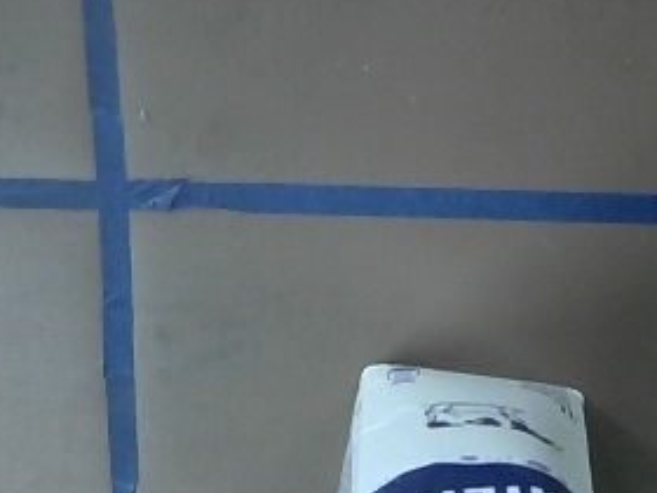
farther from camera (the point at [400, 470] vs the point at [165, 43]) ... The point at [165, 43].
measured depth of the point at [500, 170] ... 348 millimeters.
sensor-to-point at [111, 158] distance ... 361 millimeters.
